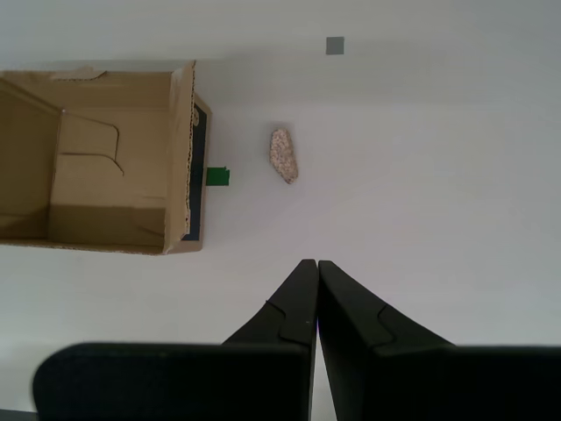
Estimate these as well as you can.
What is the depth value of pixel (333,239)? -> approx. 43.2 cm
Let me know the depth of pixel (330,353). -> approx. 8.5 cm
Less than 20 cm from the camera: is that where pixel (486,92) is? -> no
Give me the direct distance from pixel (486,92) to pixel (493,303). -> approx. 26.0 cm
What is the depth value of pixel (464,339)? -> approx. 40.4 cm
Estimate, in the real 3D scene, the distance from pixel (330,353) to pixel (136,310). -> approx. 44.2 cm
